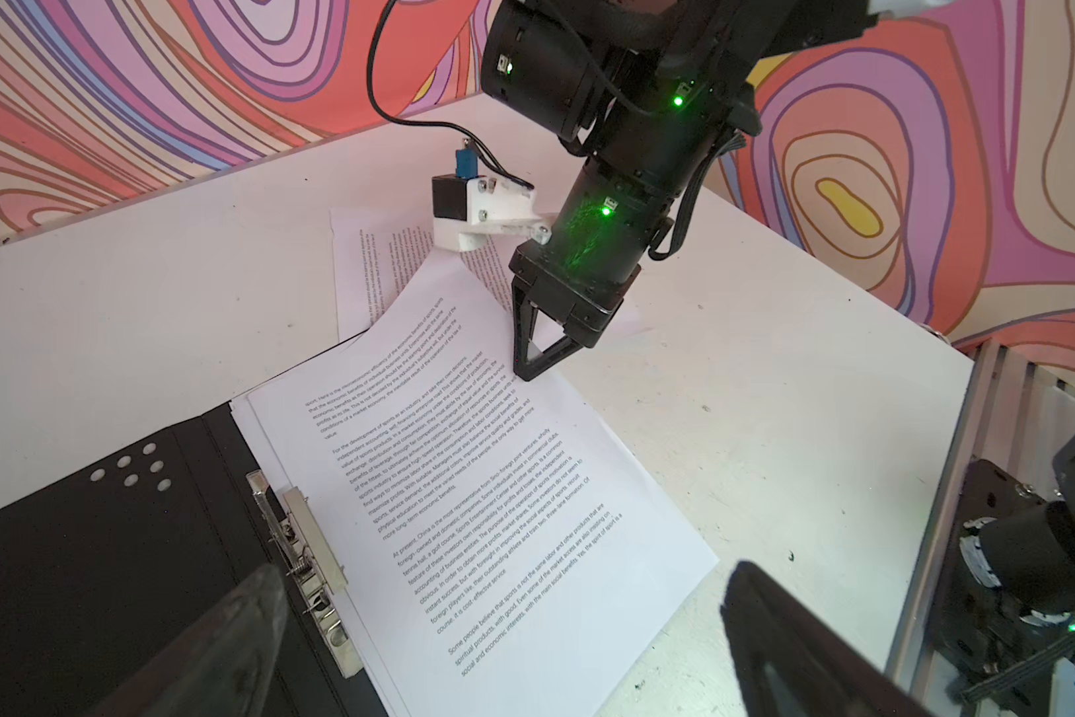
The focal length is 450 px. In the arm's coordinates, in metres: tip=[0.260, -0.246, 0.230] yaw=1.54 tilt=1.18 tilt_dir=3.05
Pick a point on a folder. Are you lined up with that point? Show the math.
Folder: pixel (35, 571)
Going straight down, the gripper lands at: (440, 694)
Gap right in the image ~ -0.243 m
Gap up in the image ~ 0.055 m
Image right, in the arm's axes = (cos(yaw), sin(yaw)) = (cos(1.54), sin(1.54)) = (0.031, 1.000)
Image up, in the arm's axes = (-sin(yaw), cos(yaw)) = (-1.000, 0.031)
Move = gap right * image right + gap up * image up = -0.243 * (0.031, 1.000) + 0.055 * (-1.000, 0.031) = (-0.063, -0.241) m
Target = tip + move = (0.260, -0.246) + (-0.063, -0.241) = (0.197, -0.487) m
Distance to move = sqrt((-0.063)**2 + (-0.241)**2) = 0.249 m
Lined up (within 0.02 m)? 0.249 >= 0.02, so no
